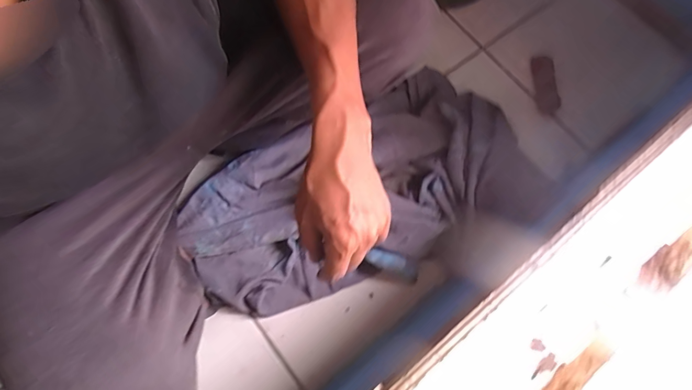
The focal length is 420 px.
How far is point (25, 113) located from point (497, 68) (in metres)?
0.717

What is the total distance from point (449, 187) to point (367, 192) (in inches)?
12.29

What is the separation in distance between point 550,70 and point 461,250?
14.55 inches

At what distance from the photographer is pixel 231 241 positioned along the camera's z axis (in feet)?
2.099

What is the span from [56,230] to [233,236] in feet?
1.054

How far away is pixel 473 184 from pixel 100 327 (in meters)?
0.523

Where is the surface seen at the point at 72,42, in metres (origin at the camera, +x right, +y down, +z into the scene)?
(-0.154, -0.086, 0.235)

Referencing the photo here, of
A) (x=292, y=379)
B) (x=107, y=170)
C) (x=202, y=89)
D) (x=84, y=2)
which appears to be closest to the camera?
(x=84, y=2)

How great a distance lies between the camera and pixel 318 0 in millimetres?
361

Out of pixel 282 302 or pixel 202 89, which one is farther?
pixel 282 302

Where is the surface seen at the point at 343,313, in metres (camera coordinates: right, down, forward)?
(-0.004, 0.181, 0.638)

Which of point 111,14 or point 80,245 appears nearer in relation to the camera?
point 111,14

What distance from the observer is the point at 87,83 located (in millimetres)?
254

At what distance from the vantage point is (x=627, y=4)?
0.749 meters

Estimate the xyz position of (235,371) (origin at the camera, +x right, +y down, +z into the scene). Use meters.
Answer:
(-0.160, 0.255, 0.604)

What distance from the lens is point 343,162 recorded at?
348 millimetres

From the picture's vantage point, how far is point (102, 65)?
25.4 centimetres

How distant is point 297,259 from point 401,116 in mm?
275

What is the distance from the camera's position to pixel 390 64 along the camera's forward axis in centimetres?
41.9

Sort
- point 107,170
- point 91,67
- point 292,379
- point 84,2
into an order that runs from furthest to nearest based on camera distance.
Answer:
point 292,379 → point 107,170 → point 91,67 → point 84,2

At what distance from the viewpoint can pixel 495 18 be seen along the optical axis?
88.5cm

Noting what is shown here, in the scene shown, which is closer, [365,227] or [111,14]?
[111,14]

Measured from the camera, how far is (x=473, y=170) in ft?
2.126
